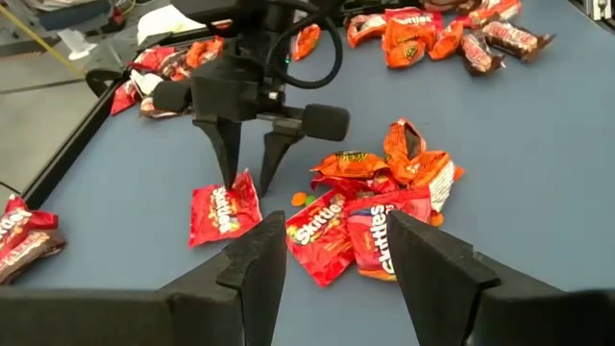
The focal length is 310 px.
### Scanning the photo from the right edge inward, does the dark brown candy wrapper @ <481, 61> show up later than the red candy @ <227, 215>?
no

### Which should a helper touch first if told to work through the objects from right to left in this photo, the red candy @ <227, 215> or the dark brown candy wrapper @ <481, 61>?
the dark brown candy wrapper

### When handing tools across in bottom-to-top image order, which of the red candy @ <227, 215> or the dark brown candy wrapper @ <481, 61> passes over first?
the red candy

